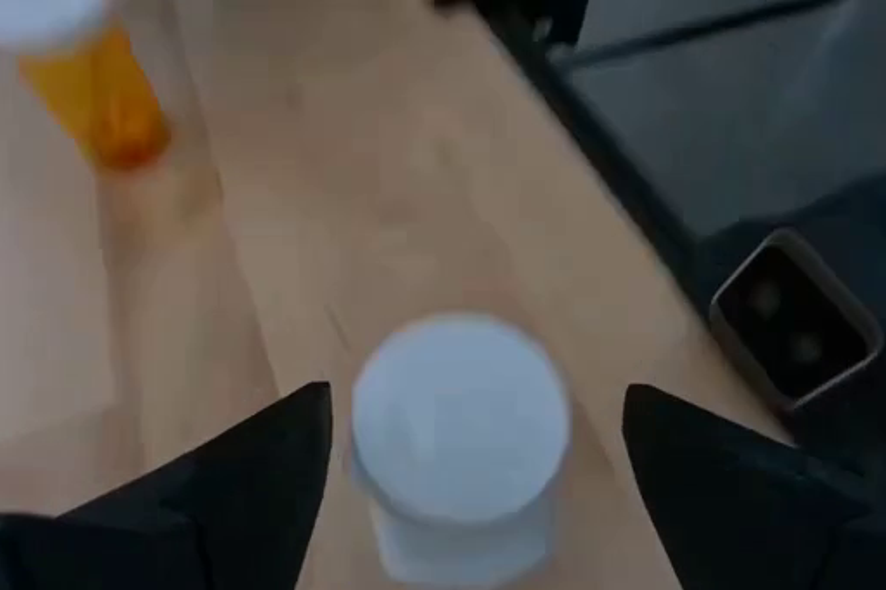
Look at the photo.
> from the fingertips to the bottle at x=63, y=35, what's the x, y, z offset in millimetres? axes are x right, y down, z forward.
-143, -119, 87
